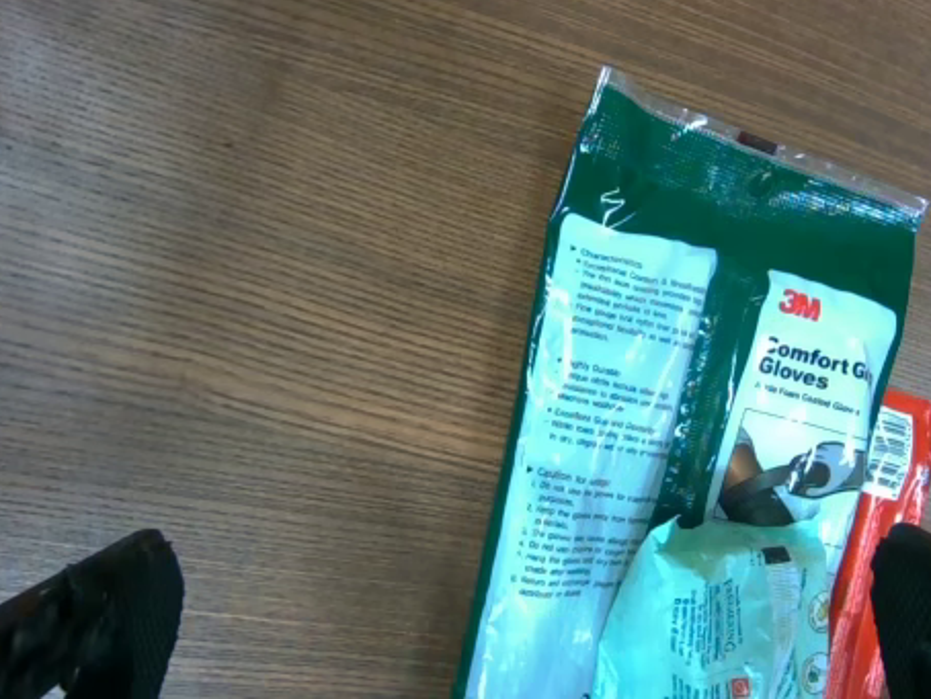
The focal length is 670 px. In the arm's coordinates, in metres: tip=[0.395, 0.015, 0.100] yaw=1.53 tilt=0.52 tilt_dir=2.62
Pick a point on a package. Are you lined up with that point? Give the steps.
Package: at (729, 261)
Going straight down, the gripper lands at: (433, 442)
Error right in the picture ≈ 0.092 m
Error up in the picture ≈ 0.058 m
Picture right, in the arm's axes = (cos(yaw), sin(yaw)) = (cos(1.53), sin(1.53)) = (0.041, 0.999)
Picture up, in the arm's axes = (-sin(yaw), cos(yaw)) = (-0.999, 0.041)
Move = error right * picture right + error up * picture up = 0.092 * (0.041, 0.999) + 0.058 * (-0.999, 0.041) = (-0.054, 0.094) m
New position = tip + move = (0.395, 0.015) + (-0.054, 0.094) = (0.341, 0.109) m
Distance to move = sqrt((-0.054)^2 + 0.094^2) = 0.108 m
Lined up (within 0.02 m)? 0.108 >= 0.02, so no
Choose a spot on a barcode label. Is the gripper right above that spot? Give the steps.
Barcode label: at (893, 431)
Going straight down, the gripper lands at: (433, 442)
Error right in the picture ≈ 0.163 m
Error up in the picture ≈ 0.001 m
Picture right, in the arm's axes = (cos(yaw), sin(yaw)) = (cos(1.53), sin(1.53)) = (0.041, 0.999)
Picture up, in the arm's axes = (-sin(yaw), cos(yaw)) = (-0.999, 0.041)
Move = error right * picture right + error up * picture up = 0.163 * (0.041, 0.999) + 0.001 * (-0.999, 0.041) = (0.006, 0.163) m
New position = tip + move = (0.395, 0.015) + (0.006, 0.163) = (0.401, 0.178) m
Distance to move = sqrt(0.006^2 + 0.163^2) = 0.163 m
Lined up (within 0.02 m)? 0.163 >= 0.02, so no
